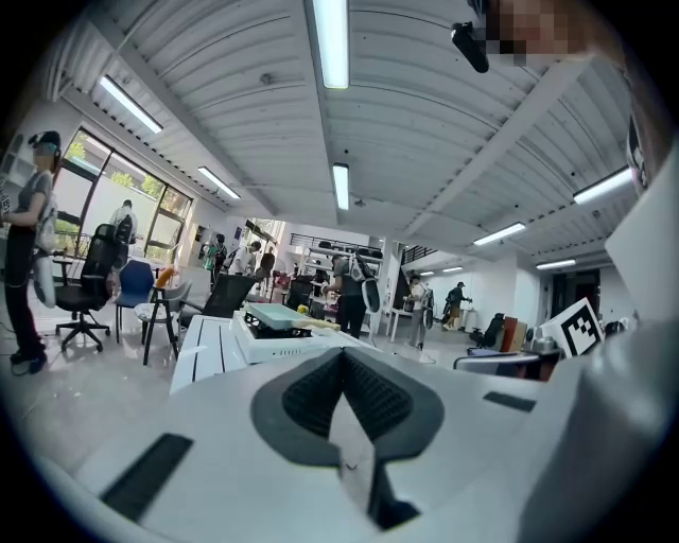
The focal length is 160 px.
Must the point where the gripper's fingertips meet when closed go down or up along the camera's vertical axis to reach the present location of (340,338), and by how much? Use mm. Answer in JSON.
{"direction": "down", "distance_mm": 313}

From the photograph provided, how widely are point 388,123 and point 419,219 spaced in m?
2.311

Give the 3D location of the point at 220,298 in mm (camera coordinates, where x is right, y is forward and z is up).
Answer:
(-1011, 1150, -239)

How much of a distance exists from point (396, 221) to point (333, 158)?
2215mm

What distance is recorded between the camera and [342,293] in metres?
2.045

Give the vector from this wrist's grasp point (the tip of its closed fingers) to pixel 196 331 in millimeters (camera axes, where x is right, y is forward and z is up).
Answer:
(-542, 345, -175)

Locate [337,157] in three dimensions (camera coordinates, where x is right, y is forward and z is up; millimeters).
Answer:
(-42, 2077, 1663)

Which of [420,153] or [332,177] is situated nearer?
[420,153]

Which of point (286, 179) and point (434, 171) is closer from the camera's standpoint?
point (434, 171)

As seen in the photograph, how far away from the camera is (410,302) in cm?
354.4

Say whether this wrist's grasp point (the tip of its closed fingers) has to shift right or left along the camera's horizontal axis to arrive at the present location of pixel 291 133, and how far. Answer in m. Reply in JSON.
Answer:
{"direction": "left", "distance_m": 0.661}

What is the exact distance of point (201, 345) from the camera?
0.387 meters

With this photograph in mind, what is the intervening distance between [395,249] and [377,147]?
3.515 meters

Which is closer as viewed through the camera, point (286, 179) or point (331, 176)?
point (331, 176)

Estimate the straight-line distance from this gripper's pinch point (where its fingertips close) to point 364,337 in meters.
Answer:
3.562

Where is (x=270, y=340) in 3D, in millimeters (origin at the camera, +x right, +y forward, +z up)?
(-206, 423, -207)

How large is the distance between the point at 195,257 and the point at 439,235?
6.289 meters

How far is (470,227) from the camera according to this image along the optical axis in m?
2.949

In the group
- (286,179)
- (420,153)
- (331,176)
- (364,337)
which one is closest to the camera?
(420,153)

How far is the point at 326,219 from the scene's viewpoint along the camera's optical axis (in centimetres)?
431.4

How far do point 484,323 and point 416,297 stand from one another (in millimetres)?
2729

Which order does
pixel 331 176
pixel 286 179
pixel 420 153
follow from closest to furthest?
pixel 420 153 → pixel 331 176 → pixel 286 179

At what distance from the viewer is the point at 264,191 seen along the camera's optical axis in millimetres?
3243

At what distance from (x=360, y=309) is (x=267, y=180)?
9.878ft

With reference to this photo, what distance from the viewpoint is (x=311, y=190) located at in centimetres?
297.4

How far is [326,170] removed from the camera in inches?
84.90

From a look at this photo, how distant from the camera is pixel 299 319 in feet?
1.637
